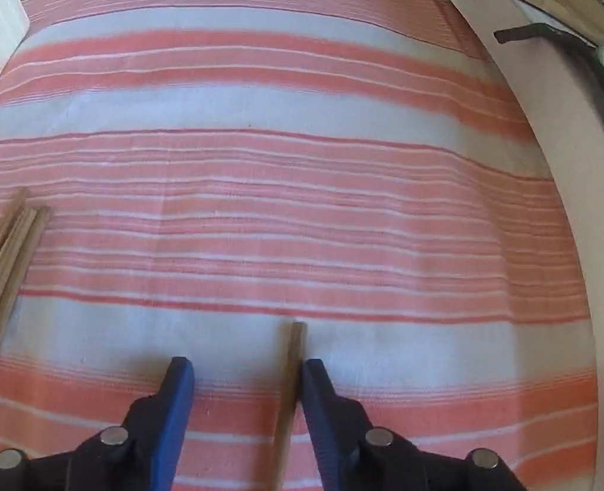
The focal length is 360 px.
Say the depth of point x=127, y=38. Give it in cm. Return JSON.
{"value_cm": 17.2}
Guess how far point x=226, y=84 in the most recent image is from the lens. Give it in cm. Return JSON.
{"value_cm": 16.4}
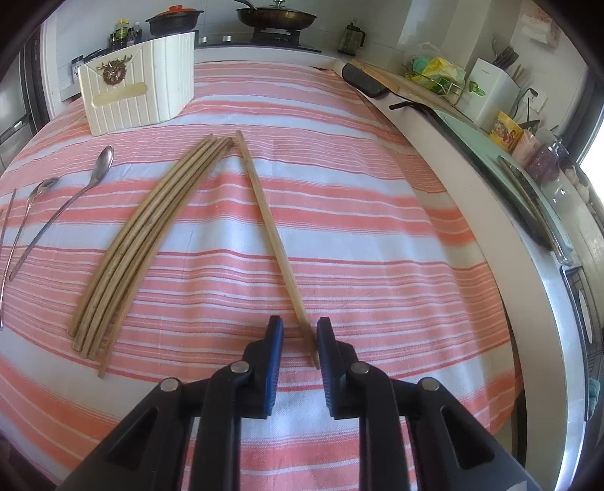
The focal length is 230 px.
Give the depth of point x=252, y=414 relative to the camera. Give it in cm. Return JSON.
{"value_cm": 6.1}
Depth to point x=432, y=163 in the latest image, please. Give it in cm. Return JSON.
{"value_cm": 24.5}
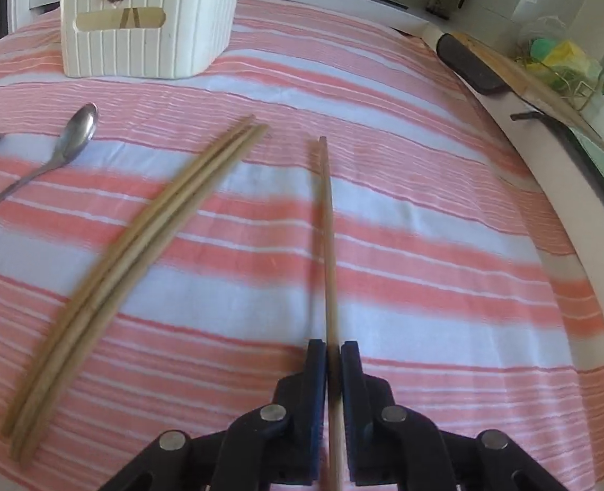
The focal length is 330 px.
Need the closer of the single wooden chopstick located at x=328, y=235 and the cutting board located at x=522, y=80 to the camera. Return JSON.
{"value": "single wooden chopstick"}
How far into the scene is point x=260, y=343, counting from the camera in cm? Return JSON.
{"value_cm": 12.3}
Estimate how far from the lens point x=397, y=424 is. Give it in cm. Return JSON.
{"value_cm": 6.5}
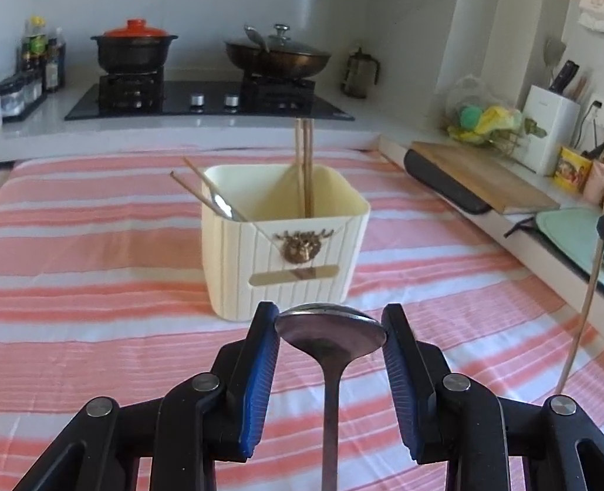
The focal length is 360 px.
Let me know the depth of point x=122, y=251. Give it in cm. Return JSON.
{"value_cm": 42.8}
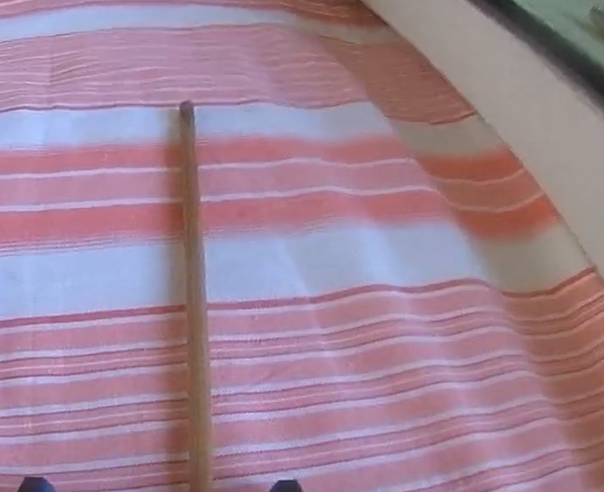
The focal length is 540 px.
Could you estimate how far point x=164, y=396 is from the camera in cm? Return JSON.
{"value_cm": 13.1}
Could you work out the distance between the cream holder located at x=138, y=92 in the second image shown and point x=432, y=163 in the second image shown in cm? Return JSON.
{"value_cm": 39.1}
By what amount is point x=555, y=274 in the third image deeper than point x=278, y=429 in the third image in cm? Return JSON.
{"value_cm": 12.7}
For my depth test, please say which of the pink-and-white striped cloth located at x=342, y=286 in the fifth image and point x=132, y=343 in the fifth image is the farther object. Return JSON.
{"value": "pink-and-white striped cloth located at x=342, y=286 in the fifth image"}
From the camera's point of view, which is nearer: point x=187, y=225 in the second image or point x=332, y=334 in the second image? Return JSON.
{"value": "point x=332, y=334 in the second image"}
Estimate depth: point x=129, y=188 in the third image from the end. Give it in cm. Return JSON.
{"value_cm": 15.8}
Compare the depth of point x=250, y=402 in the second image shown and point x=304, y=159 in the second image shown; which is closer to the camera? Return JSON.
{"value": "point x=250, y=402 in the second image shown"}
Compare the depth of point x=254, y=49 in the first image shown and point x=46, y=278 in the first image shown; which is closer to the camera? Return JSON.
{"value": "point x=46, y=278 in the first image shown"}
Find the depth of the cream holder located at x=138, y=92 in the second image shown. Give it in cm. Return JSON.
{"value_cm": 18.0}
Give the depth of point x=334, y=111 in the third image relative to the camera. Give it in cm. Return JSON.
{"value_cm": 25.2}
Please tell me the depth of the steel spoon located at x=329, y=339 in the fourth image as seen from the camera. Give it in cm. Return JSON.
{"value_cm": 11.4}
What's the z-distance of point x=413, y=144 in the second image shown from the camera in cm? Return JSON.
{"value_cm": 27.5}
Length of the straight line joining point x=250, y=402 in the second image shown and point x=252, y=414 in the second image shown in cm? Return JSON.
{"value_cm": 0.4}
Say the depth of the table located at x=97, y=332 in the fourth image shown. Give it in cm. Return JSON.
{"value_cm": 32.3}
